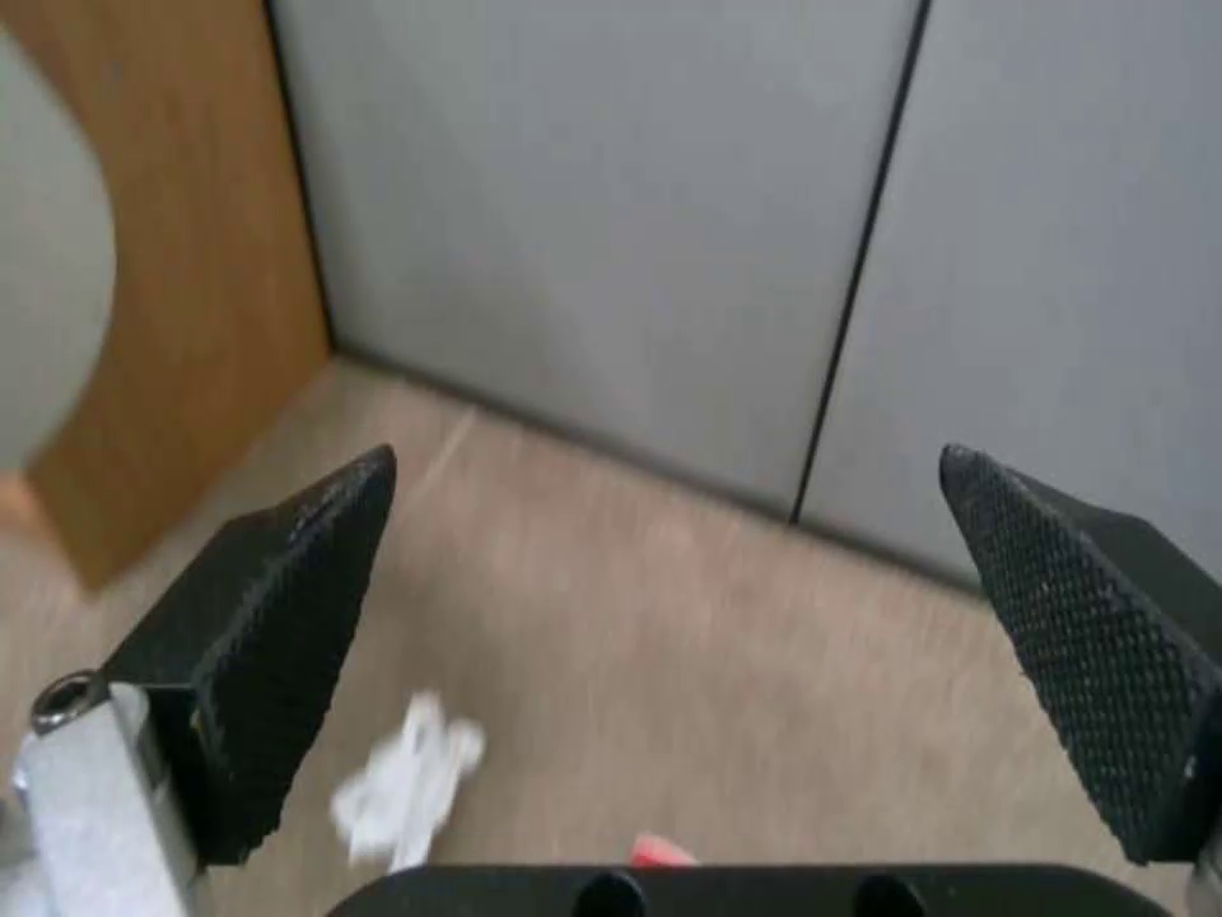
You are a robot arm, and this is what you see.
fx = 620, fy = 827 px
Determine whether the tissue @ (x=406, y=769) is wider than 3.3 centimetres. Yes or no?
Yes.
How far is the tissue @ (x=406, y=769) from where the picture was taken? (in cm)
40.0
